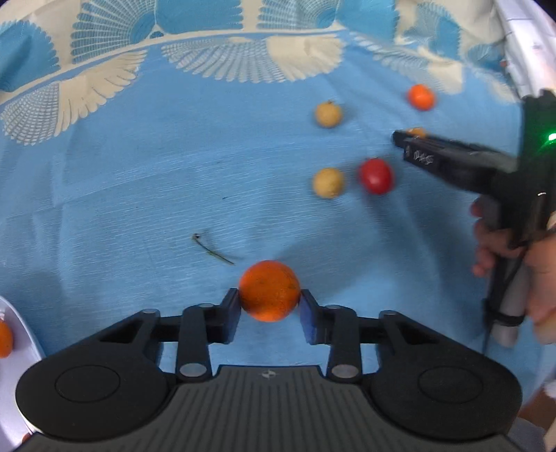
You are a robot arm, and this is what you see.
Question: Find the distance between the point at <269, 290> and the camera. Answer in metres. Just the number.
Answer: 0.130

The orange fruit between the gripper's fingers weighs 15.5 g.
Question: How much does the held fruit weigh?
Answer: The held fruit weighs 15.5 g.

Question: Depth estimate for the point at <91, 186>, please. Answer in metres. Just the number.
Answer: 0.187

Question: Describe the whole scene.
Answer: A blue cloth with a cream and blue fan-like pattern along its far edge covers the surface. A black gripper in front holds a round orange fruit, and several small yellow, red and orange fruits lie farther back. A second dark gripper with a hand beside it reaches in from the right, and part of a pale dish shows at the lower left.

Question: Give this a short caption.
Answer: Gripper holding a small orange fruit

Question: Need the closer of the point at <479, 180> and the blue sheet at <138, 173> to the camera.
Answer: point at <479, 180>

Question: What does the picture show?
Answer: A black gripper holds a small round orange fruit over a blue patterned cloth, with more small fruits and another gripper nearby.

